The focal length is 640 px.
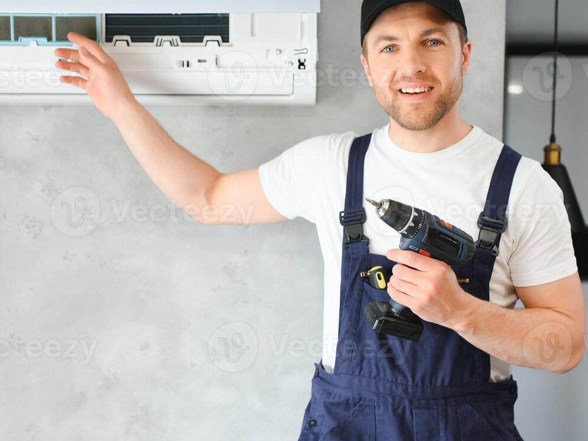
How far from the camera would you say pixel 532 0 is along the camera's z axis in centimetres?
348

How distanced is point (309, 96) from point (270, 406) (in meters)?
0.81

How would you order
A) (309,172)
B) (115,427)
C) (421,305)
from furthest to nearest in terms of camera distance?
(115,427) > (309,172) > (421,305)

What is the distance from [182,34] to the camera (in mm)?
1491

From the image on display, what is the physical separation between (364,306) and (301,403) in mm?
503

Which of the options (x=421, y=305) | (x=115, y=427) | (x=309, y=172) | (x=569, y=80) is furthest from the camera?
(x=569, y=80)

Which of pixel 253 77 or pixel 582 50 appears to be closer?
pixel 253 77

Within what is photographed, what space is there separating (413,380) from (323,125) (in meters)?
0.70

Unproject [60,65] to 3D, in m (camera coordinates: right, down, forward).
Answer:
(-0.53, -0.35, 1.44)

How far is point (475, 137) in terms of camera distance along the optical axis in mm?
1352

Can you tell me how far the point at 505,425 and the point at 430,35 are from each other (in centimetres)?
80

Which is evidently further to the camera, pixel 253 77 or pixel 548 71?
pixel 548 71

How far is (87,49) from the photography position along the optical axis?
143 cm

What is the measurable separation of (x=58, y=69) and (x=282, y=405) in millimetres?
1008

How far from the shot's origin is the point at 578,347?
1.27 metres

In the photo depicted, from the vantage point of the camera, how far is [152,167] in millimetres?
1455

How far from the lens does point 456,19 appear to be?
128cm

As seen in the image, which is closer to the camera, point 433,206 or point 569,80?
point 433,206

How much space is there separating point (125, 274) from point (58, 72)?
21.0 inches

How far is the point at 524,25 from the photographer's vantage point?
408cm

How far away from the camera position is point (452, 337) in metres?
1.28

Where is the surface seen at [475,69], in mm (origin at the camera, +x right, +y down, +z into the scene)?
(460, -383, 1652)

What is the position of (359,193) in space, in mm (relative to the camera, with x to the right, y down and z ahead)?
(136, -57, 1348)
